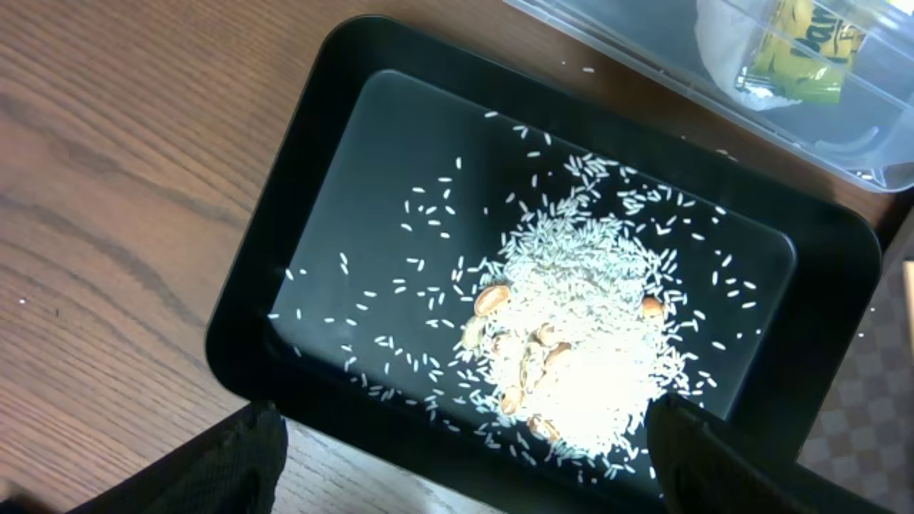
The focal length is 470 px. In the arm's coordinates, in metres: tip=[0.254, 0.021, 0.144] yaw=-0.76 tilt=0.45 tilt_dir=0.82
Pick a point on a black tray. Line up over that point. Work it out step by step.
Black tray: at (402, 92)
Going straight down, the gripper lands at: (460, 320)
Error right in the picture ≈ -0.032 m
Error up in the picture ≈ 0.121 m
Picture right, in the arm's axes = (cos(yaw), sin(yaw)) = (cos(-0.76), sin(-0.76)) = (0.725, -0.689)
Picture up, in the arm's axes = (-sin(yaw), cos(yaw)) = (0.689, 0.725)
Move = error right * picture right + error up * picture up = -0.032 * (0.725, -0.689) + 0.121 * (0.689, 0.725) = (0.060, 0.110) m
Target = tip + move = (0.254, 0.021) + (0.060, 0.110) = (0.314, 0.131) m
Length of the move = sqrt(0.060^2 + 0.110^2) = 0.125 m
Lined up before the move (within 0.02 m)? 0.125 >= 0.02, so no
